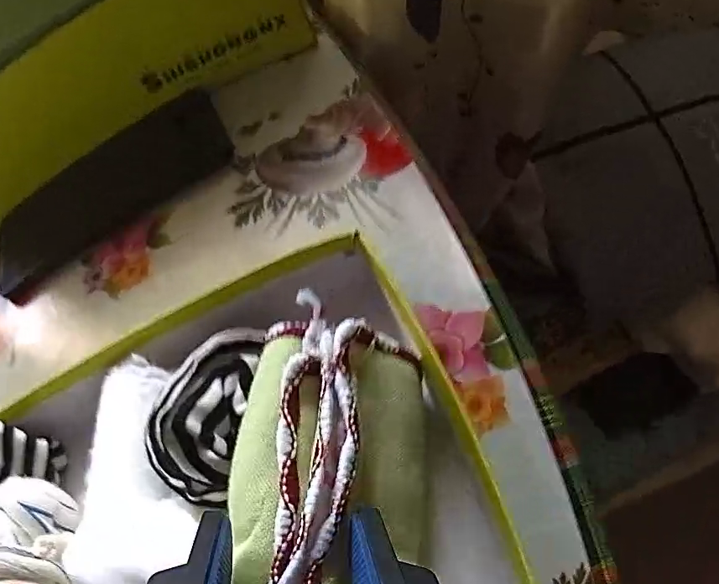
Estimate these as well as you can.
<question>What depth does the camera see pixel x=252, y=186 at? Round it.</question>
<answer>Approx. 25 cm.</answer>
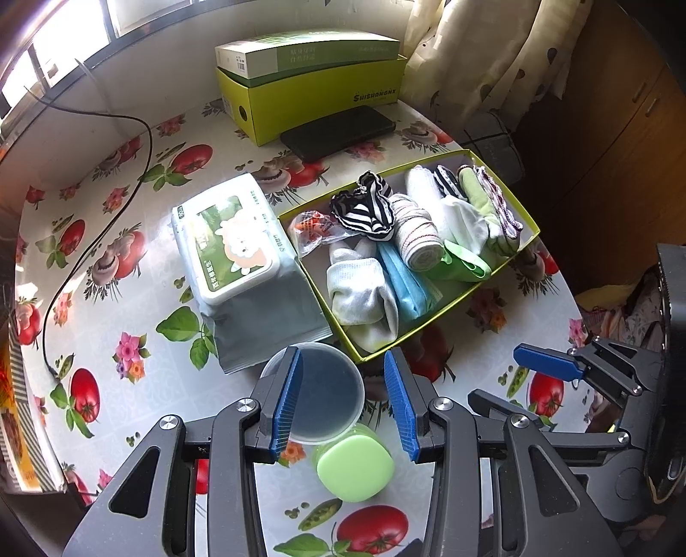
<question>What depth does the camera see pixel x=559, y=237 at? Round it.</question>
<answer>Approx. 73 cm.</answer>
